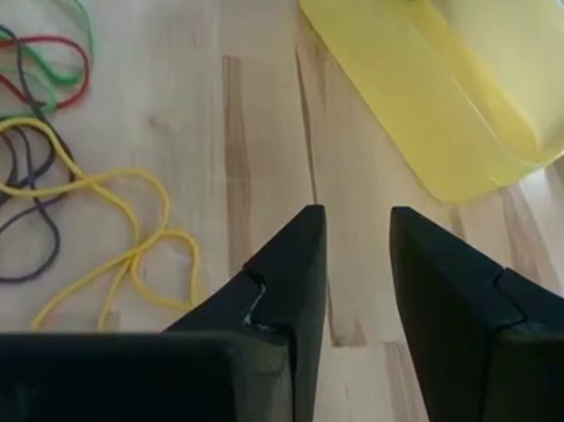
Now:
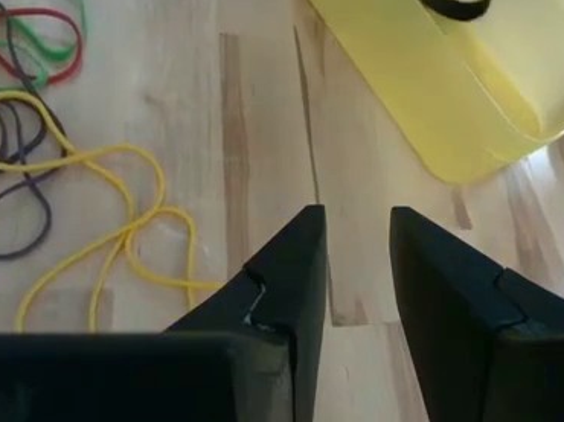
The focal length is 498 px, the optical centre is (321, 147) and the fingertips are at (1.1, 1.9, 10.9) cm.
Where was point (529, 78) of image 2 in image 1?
[526, 99]
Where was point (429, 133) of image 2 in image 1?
[427, 154]
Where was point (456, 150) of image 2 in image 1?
[454, 172]
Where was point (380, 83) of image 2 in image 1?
[379, 105]
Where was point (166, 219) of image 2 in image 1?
[170, 242]
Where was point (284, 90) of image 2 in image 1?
[285, 112]
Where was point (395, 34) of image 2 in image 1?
[393, 57]
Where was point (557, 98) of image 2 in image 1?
[553, 119]
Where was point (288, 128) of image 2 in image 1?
[289, 150]
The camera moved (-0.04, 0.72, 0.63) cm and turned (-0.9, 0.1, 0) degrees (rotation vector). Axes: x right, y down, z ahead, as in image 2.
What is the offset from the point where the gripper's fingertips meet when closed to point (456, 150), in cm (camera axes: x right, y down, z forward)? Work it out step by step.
In image 1: (454, 172)
Lens distortion: small
Without the rotation = (454, 172) rotated by (0.9, -0.1, 0) degrees = (453, 164)
Disparity in y = 164 - 150 = 14 px
Pixels from centre = 164 - 147 = 17 px
Depth = (focal length * move down - pixels from centre * move ahead) / disparity = (498 * 0.72 - 17 * 0.63) / 14 = (358.56 - 10.71) / 14 = 347.85 / 14 = 24.8 cm
Right of the camera = (x - centre x) * depth / focal length = (456 - 321) * 24.8 / 498 = 6.7 cm
Down from the camera = (y - centre y) * depth / focal length = (150 - 147) * 24.8 / 498 = 0.1 cm
From the fingertips = (right, down, depth) - fingertips = (6.7, 0.1, 24.8) - (1.1, 1.9, 10.9) = (5.6, -1.8, 13.9) cm
Is that point where the fingertips would close? no
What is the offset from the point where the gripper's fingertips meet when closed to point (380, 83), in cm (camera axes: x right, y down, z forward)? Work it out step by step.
In image 1: (379, 105)
Lens distortion: small
Without the rotation = (379, 105) rotated by (0.9, -0.1, 0) degrees = (378, 97)
Disparity in y = 97 - 83 = 14 px
Pixels from centre = 97 - 147 = -50 px
Depth = (focal length * move down - pixels from centre * move ahead) / disparity = (498 * 0.72 - (-50) * 0.63) / 14 = (358.56 - (-31.5)) / 14 = 390.06 / 14 = 27.9 cm
Right of the camera = (x - centre x) * depth / focal length = (380 - 321) * 27.9 / 498 = 3.3 cm
Down from the camera = (y - centre y) * depth / focal length = (83 - 147) * 27.9 / 498 = -3.6 cm
From the fingertips = (right, down, depth) - fingertips = (3.3, -3.6, 27.9) - (1.1, 1.9, 10.9) = (2.2, -5.5, 17.0) cm
Is that point where the fingertips would close? no
